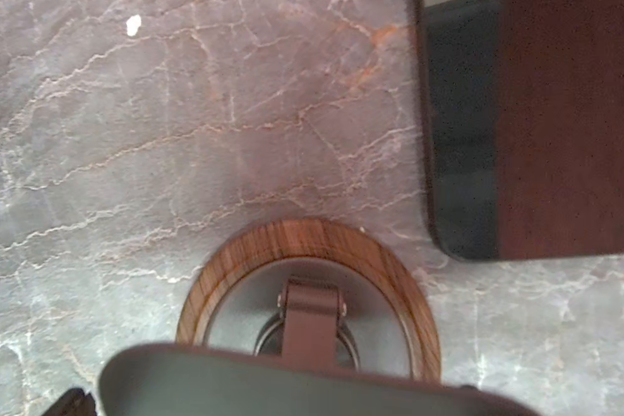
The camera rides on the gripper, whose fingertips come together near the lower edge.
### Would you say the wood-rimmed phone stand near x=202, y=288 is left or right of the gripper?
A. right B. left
B.

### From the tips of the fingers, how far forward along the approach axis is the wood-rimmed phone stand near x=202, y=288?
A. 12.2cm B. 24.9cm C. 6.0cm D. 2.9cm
C.

